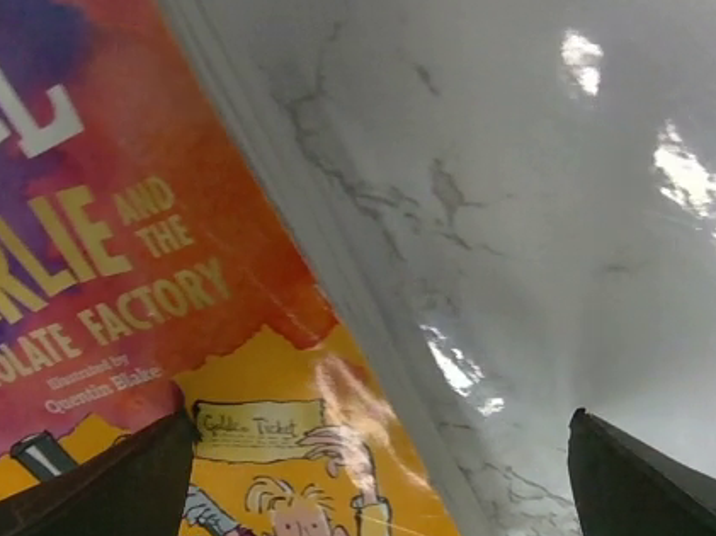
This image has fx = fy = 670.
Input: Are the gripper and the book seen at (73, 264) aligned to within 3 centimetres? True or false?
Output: false
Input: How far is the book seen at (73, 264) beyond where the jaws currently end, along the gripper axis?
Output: 1.5 centimetres
